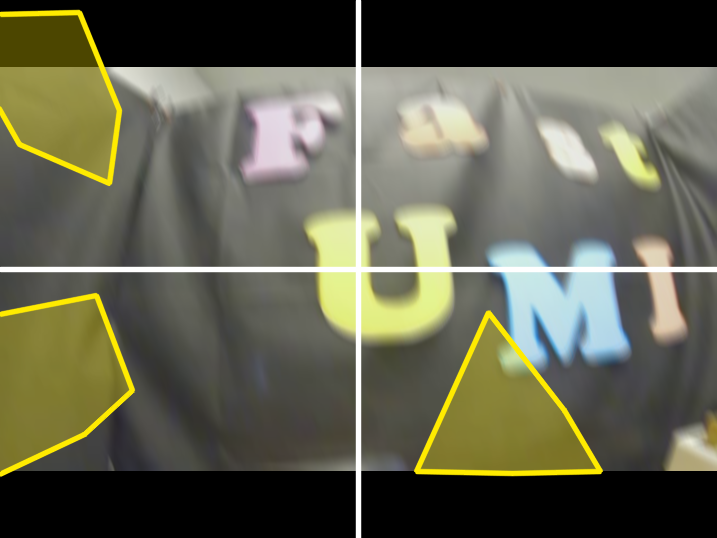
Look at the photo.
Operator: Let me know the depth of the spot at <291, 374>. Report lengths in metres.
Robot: The depth is 0.785 m.
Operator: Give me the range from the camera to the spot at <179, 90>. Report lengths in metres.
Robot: Its depth is about 2.748 m.
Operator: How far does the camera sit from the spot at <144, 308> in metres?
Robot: Roughly 0.845 m from the viewpoint.
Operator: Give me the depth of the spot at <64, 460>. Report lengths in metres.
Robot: The spot at <64, 460> sits about 0.509 m away.
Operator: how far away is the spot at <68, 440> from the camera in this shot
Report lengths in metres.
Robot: Around 0.549 m.
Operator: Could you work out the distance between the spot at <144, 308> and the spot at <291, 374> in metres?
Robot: 0.476 m or so.
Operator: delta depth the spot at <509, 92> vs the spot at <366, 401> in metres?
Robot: About 0.358 m.
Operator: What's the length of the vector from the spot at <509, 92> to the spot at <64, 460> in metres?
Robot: Somewhere around 1.954 m.
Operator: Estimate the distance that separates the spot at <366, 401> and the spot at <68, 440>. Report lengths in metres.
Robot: They're about 0.782 m apart.
